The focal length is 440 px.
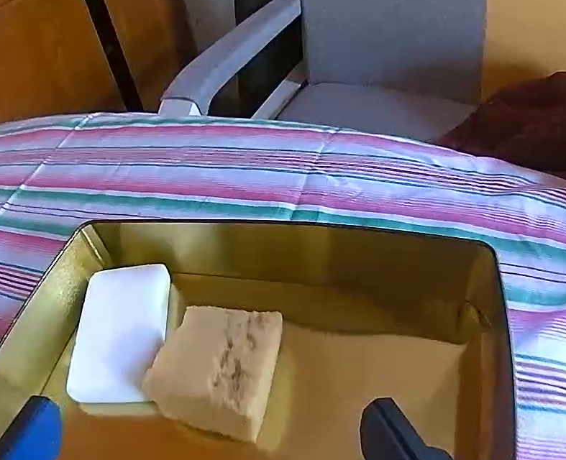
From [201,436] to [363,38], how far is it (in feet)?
2.73

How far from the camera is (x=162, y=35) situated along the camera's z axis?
1172 mm

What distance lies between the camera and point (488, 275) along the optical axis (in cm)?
23.2

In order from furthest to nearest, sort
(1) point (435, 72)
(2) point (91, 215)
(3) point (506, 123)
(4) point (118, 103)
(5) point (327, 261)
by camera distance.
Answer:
(4) point (118, 103)
(1) point (435, 72)
(3) point (506, 123)
(2) point (91, 215)
(5) point (327, 261)

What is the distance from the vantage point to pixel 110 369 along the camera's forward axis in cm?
24.1

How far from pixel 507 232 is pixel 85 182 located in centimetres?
40.0

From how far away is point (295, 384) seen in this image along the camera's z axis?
24.3 cm

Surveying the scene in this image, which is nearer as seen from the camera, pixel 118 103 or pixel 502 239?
pixel 502 239

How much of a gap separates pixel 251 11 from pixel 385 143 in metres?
0.74

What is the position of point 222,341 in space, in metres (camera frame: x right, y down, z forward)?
(-0.032, 0.060, 0.233)

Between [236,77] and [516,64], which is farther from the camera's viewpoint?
[236,77]

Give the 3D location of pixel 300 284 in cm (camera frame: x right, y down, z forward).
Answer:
(1.2, 3.6, 29.5)

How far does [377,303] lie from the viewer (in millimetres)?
276

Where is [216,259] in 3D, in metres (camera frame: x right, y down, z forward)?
(-0.045, 0.020, 0.299)

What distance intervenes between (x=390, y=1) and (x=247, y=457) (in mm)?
836

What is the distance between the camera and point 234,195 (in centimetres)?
37.6

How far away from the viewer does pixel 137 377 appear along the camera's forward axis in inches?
9.28

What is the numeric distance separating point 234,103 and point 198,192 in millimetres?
821

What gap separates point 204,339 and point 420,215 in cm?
19.1

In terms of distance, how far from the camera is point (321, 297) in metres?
0.28

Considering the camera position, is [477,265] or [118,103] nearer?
[477,265]

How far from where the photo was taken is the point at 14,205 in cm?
42.6

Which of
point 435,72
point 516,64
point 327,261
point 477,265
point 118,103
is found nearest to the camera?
point 477,265
